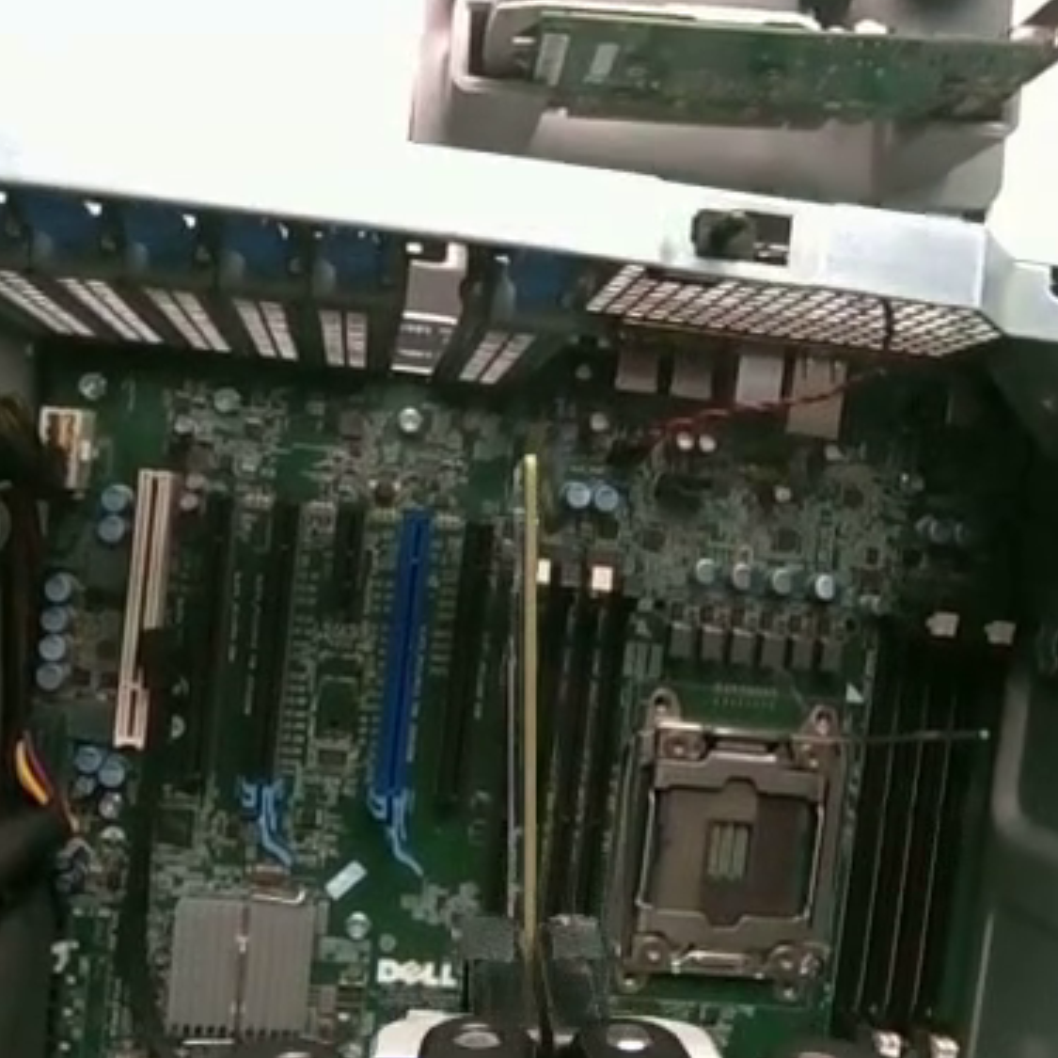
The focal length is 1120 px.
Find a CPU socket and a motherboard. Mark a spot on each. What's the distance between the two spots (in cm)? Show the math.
CPU socket: at (734, 844), depth ≈ 37.1 cm
Motherboard: at (407, 658), depth ≈ 35.5 cm
Gap in the image plane ≈ 12.6 cm
Depth gap = 37.1 − 35.5 = 1.6 cm
Total distance = √(gap in the image plane² + depth gap²) = √(12.6² + 1.6²) = 12.7 cm
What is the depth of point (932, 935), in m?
0.381
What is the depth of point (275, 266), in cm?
24.3
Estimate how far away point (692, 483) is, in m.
0.355
